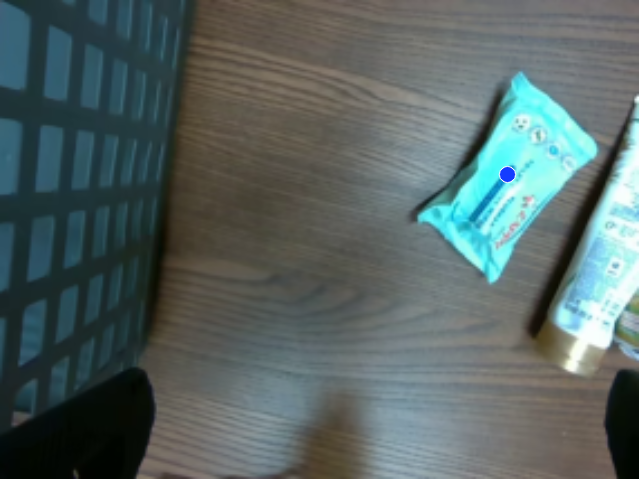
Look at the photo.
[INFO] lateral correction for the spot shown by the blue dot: right 9.5 cm
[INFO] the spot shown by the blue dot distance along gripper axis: 22.4 cm
